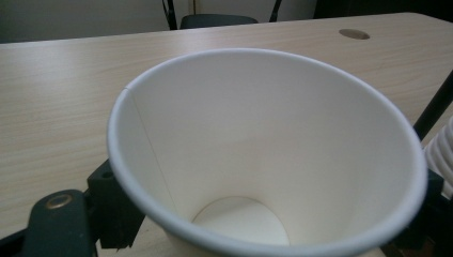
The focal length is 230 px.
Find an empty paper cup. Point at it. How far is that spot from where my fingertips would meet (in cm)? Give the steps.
Where the fingertips would meet: at (246, 144), depth ≈ 11.4 cm
Empty paper cup: at (267, 155), depth ≈ 11.4 cm
Ahead = object depth − fingertip depth = 11.4 − 11.4 = 0.0 cm
Right of the fingertips ≈ 1.0 cm
Down from the fingertips ≈ 0.6 cm
Total distance = √(ahead² + right² + down²) = √(0.0² + 1.0² + 0.6²) = 1.2 cm
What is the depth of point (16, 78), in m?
0.24
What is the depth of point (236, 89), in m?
0.10
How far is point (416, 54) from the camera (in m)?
0.33
